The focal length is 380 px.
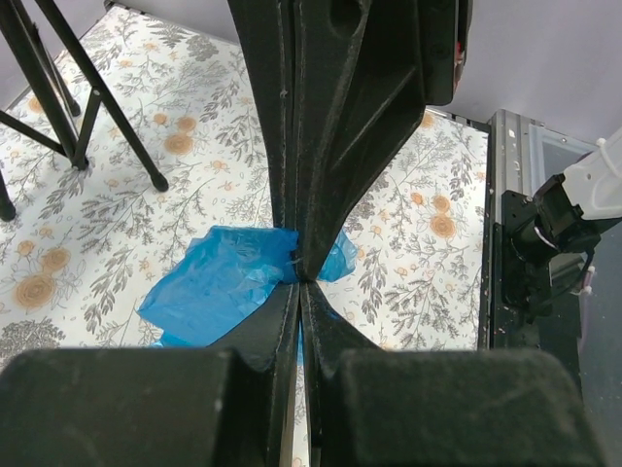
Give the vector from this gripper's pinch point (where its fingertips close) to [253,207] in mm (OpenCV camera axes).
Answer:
(-67, -58, 372)

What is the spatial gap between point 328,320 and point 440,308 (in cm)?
44.5

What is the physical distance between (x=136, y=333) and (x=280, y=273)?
0.350 meters

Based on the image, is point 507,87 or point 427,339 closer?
point 427,339

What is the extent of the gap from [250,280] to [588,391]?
21.36 inches

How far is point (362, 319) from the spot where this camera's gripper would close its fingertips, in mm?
342

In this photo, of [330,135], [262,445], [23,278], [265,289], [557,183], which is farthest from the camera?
[557,183]

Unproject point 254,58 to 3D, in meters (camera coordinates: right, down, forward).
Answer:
(-0.014, -0.051, 0.108)

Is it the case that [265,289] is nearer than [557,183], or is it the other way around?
[265,289]

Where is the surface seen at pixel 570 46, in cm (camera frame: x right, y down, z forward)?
(41.9, -29.9, 59.1)

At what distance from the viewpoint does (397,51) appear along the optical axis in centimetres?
12.1

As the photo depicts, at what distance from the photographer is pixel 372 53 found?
12.2 cm

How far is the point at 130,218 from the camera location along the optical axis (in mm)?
484

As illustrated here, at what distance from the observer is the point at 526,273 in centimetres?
53.4

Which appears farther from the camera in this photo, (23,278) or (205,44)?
(205,44)

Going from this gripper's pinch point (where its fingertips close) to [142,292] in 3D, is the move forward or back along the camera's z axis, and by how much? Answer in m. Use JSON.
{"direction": "forward", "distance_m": 0.292}

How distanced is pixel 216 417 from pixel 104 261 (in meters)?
0.481

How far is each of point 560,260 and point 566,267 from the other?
14 mm

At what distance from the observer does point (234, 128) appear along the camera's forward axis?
1.909 feet

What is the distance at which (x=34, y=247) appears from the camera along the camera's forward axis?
1.460 feet

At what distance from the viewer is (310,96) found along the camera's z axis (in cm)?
10.4

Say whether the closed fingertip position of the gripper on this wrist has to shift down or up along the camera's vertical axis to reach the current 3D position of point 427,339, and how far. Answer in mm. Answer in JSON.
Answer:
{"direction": "down", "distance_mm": 110}

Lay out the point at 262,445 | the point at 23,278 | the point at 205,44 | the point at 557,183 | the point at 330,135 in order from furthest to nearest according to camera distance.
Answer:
1. the point at 205,44
2. the point at 557,183
3. the point at 23,278
4. the point at 330,135
5. the point at 262,445

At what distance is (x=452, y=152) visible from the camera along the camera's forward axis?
0.640 meters

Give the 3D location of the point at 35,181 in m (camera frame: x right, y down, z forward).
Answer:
(-0.345, -0.071, 0.485)

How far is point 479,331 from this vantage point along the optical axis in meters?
0.496
